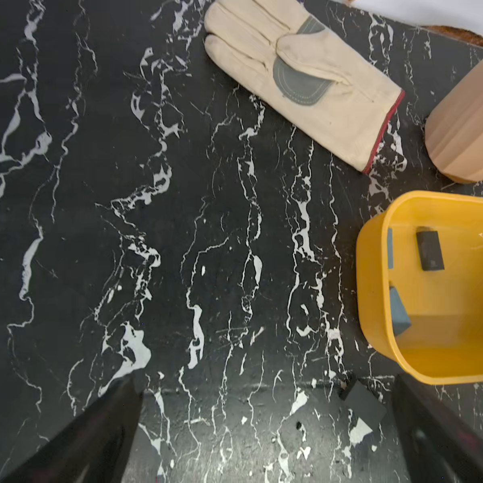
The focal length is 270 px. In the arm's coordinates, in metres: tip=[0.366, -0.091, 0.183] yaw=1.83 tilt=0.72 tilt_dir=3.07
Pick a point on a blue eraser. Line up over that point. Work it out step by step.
Blue eraser: at (402, 323)
Where the gripper would land: (219, 331)
Error right in the picture: about 0.193 m
Error up in the picture: about 0.003 m
Picture right, in the arm's axes = (cos(yaw), sin(yaw)) = (cos(1.83), sin(1.83)) = (-0.256, 0.967)
Picture up, in the arm's axes = (-sin(yaw), cos(yaw)) = (-0.967, -0.256)
Move = error right * picture right + error up * picture up = 0.193 * (-0.256, 0.967) + 0.003 * (-0.967, -0.256) = (-0.052, 0.186) m
Goal = tip + move = (0.366, -0.091) + (-0.052, 0.186) = (0.314, 0.095) m
Distance to move = sqrt((-0.052)^2 + 0.186^2) = 0.193 m
Lined up before moving (within 0.02 m)? 0.193 >= 0.02, so no
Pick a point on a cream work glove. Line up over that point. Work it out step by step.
Cream work glove: at (267, 42)
Where the gripper would land: (219, 331)
Error right in the picture: about 0.043 m
Error up in the picture: about 0.296 m
Picture right, in the arm's axes = (cos(yaw), sin(yaw)) = (cos(1.83), sin(1.83)) = (-0.256, 0.967)
Picture up, in the arm's axes = (-sin(yaw), cos(yaw)) = (-0.967, -0.256)
Move = error right * picture right + error up * picture up = 0.043 * (-0.256, 0.967) + 0.296 * (-0.967, -0.256) = (-0.297, -0.034) m
Goal = tip + move = (0.366, -0.091) + (-0.297, -0.034) = (0.069, -0.125) m
Distance to move = sqrt((-0.297)^2 + (-0.034)^2) = 0.299 m
Lined up before moving (within 0.02 m)? 0.299 >= 0.02, so no
